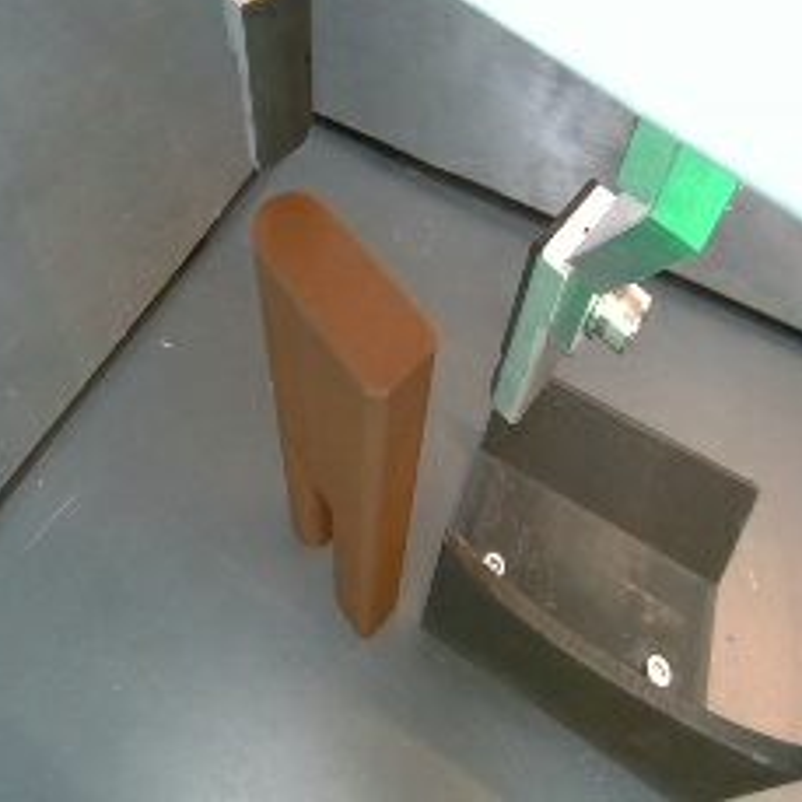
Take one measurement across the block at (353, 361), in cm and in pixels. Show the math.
True size: about 14.6 cm
Opposite edges: (333, 219), (390, 610)
Apparent size = sqrt((390 - 333)^2 + (610 - 219)^2) = 395 px
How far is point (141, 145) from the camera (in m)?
0.338
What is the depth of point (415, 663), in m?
0.248
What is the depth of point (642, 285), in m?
0.353
